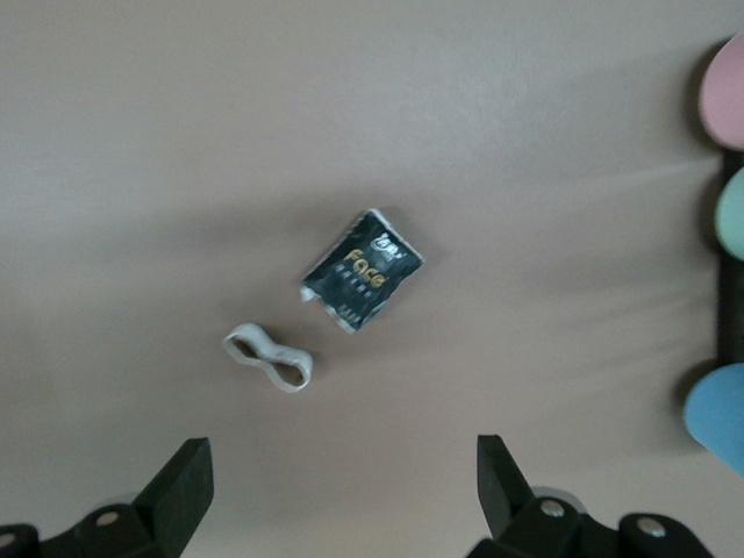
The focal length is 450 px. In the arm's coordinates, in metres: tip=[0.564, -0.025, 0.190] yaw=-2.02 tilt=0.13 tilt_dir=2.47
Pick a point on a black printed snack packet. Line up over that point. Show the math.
Black printed snack packet: pixel (355, 279)
Where the gripper would land: (364, 305)
Error right in the picture ≈ -0.006 m
Error up in the picture ≈ 0.020 m
Picture right, in the arm's axes = (cos(yaw), sin(yaw)) = (cos(-2.02), sin(-2.02)) = (-0.434, -0.901)
Picture up, in the arm's axes = (-sin(yaw), cos(yaw)) = (0.901, -0.434)
Move = error right · picture right + error up · picture up = -0.006 · (-0.434, -0.901) + 0.020 · (0.901, -0.434) = (0.021, -0.003) m
Goal = tip + move = (0.564, -0.025) + (0.021, -0.003) = (0.585, -0.028) m
Length of the move = √(0.021² + (-0.003)²) = 0.021 m
Lined up before moving (within 0.02 m)? 0.021 ≥ 0.02, so no
